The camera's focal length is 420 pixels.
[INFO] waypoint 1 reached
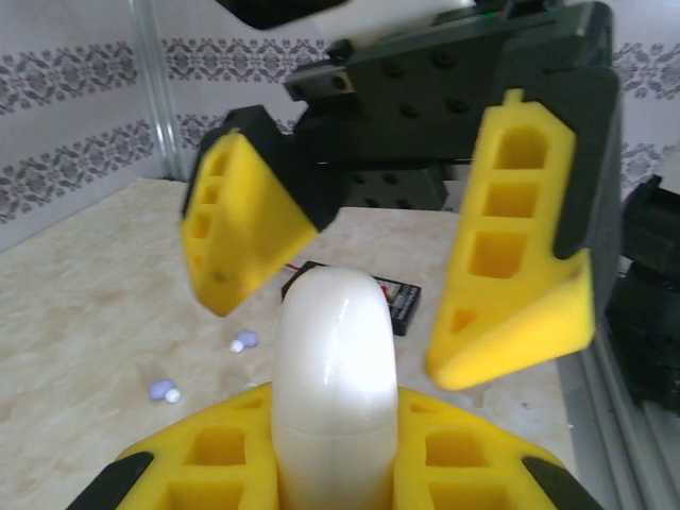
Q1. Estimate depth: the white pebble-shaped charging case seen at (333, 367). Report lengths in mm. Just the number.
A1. 60

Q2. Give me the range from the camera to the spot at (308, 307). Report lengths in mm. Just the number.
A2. 66

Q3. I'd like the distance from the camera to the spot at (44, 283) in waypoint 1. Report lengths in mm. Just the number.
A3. 510

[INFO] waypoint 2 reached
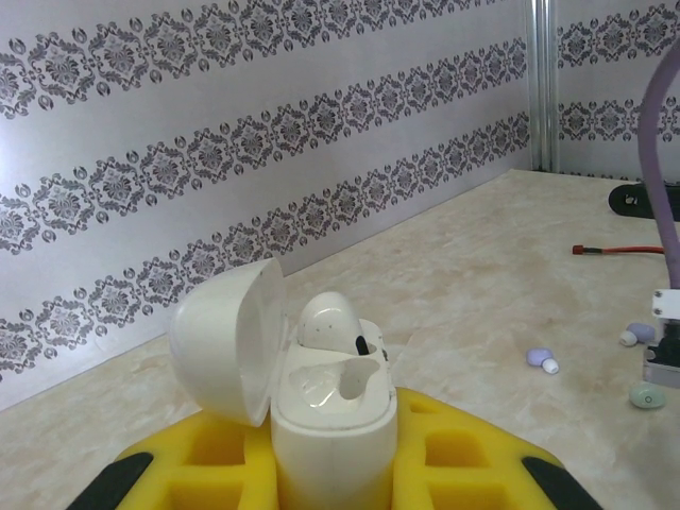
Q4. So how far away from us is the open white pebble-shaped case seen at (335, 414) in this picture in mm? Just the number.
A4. 62

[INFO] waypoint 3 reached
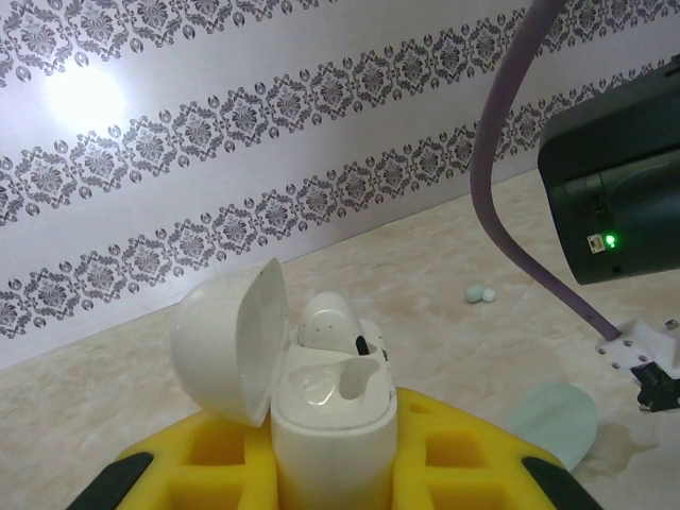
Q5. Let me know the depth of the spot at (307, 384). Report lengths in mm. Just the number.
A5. 70

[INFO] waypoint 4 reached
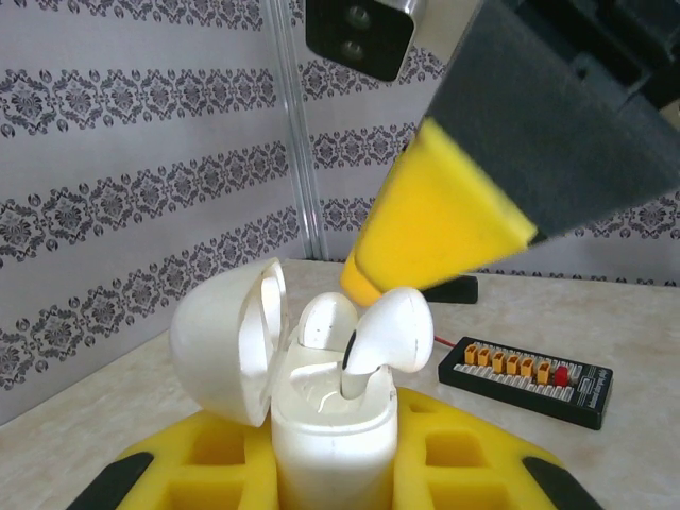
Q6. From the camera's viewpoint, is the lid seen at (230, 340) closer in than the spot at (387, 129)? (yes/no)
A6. Yes.

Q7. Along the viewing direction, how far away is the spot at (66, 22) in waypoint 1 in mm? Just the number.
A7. 620

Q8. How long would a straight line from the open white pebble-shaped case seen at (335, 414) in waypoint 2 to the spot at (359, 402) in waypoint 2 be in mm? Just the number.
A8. 6

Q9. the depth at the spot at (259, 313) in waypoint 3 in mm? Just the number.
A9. 76

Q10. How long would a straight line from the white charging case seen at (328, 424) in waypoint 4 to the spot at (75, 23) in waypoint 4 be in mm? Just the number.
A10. 639

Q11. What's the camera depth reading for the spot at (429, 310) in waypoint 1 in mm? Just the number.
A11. 456

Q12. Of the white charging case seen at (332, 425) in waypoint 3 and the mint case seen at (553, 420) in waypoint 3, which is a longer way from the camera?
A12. mint case

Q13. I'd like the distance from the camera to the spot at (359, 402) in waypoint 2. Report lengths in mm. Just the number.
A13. 66

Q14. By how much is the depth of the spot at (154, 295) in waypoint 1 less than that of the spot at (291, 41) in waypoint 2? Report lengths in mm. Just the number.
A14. 77

